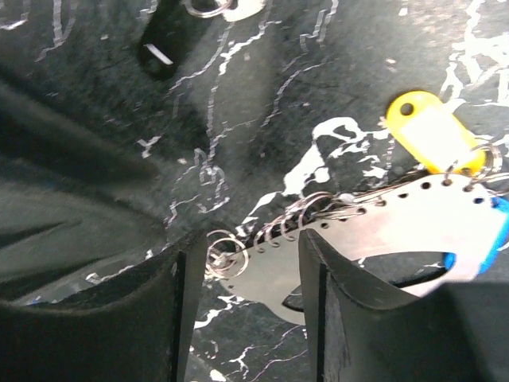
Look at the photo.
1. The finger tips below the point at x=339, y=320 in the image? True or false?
false
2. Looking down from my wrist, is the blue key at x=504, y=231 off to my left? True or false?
false
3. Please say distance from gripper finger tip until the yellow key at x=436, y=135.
about 9.0cm
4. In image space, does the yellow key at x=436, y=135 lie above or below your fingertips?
above
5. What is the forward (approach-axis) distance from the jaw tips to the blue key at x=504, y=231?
about 0.7cm
